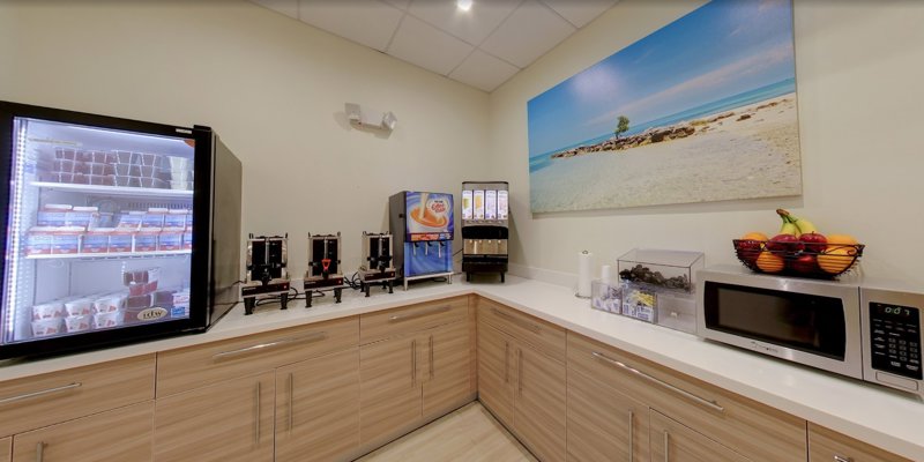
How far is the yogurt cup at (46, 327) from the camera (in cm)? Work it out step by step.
Edges: (31, 329), (61, 325)
Real size: about 10.5 cm
Apparent size = sqrt((61 - 31)^2 + (329 - 325)^2) = 30 px
Focal length: about 270 px
Depth = focal length * real size / apparent size = 270 * 10.5 / 30 = 94.5 cm
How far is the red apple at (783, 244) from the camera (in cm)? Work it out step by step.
Edges: (766, 244), (801, 244)
Real size: about 12.3 cm
Apparent size = 801 - 766 = 35 px
Depth = focal length * real size / apparent size = 270 * 12.3 / 35 = 94.9 cm
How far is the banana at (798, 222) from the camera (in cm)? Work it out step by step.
Edges: (775, 210), (817, 231)
Real size: about 17.3 cm
Apparent size = sqrt((817 - 775)^2 + (231 - 210)^2) = 47 px
Depth = focal length * real size / apparent size = 270 * 17.3 / 47 = 99.4 cm
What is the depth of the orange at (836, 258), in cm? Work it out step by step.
Edges: (816, 260), (855, 260)
Real size: about 12.2 cm
Apparent size = 855 - 816 = 39 px
Depth = focal length * real size / apparent size = 270 * 12.2 / 39 = 84.5 cm
